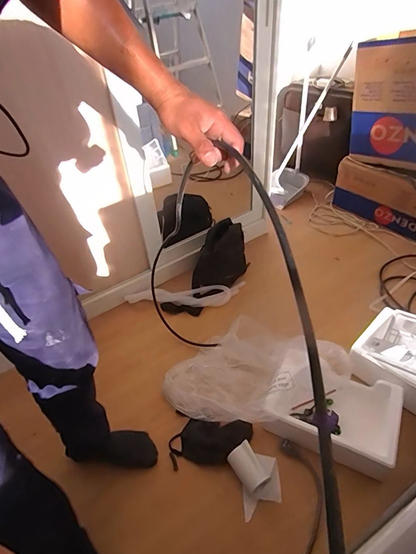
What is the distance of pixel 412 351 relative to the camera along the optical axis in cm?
106.6

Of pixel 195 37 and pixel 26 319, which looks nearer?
pixel 26 319

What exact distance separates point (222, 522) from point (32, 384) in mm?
551

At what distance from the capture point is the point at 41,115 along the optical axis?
3.064 feet

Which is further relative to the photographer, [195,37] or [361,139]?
[195,37]

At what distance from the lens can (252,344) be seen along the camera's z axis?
113.1 centimetres

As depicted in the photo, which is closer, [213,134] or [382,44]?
[213,134]

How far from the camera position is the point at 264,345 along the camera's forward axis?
111.9 centimetres

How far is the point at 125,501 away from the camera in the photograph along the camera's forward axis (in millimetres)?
864

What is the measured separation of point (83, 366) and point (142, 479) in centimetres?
42.9

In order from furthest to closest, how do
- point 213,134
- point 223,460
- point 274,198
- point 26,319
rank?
1. point 274,198
2. point 223,460
3. point 26,319
4. point 213,134

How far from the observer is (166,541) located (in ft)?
2.600

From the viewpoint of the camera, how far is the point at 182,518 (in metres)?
0.836

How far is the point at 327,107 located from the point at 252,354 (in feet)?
4.204

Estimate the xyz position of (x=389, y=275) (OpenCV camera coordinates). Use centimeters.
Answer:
(77.0, -0.5, 146.9)

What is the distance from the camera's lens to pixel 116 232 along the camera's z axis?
4.112ft

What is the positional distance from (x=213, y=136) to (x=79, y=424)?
719 mm

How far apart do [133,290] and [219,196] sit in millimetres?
833

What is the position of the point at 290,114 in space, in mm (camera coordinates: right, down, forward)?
(438, -862, 1836)

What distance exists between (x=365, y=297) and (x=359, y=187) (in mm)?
572

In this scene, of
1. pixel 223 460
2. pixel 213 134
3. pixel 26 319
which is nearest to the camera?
pixel 213 134

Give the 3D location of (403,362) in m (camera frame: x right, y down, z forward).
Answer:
(0.588, 0.257, 1.039)

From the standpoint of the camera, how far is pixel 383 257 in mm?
1521
